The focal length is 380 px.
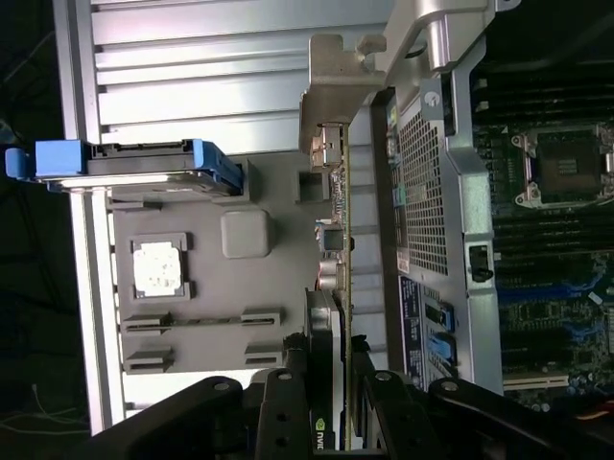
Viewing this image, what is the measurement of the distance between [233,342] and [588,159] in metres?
0.38

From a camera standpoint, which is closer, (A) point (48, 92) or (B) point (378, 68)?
(B) point (378, 68)

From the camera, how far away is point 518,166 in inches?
13.82

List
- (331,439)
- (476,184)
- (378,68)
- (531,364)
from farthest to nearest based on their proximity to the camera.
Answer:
1. (531,364)
2. (378,68)
3. (476,184)
4. (331,439)

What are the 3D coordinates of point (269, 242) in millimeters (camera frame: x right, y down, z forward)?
(-23, 5, 231)

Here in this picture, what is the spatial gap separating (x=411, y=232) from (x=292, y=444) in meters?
0.25

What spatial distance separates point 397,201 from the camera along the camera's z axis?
34.1cm

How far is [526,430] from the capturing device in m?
0.08

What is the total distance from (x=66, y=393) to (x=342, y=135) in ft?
4.73

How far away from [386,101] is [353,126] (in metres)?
0.04

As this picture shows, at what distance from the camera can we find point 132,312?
0.37 m

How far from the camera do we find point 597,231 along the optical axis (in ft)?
1.15

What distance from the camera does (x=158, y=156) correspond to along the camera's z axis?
217mm

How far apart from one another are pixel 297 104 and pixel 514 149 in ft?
0.69

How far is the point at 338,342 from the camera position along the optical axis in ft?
0.44

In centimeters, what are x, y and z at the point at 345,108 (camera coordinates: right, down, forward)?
(1.4, -4.5, 13.4)

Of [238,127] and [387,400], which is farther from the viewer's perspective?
[238,127]

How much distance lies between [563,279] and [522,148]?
0.427ft

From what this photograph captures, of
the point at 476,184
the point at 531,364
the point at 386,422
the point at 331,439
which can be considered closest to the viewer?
the point at 386,422

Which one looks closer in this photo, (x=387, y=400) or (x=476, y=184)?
(x=387, y=400)

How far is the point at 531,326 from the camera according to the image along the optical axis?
1.165 feet

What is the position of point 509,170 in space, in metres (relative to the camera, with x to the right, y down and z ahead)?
(0.191, -0.061, 0.351)

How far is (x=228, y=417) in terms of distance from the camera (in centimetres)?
9.7
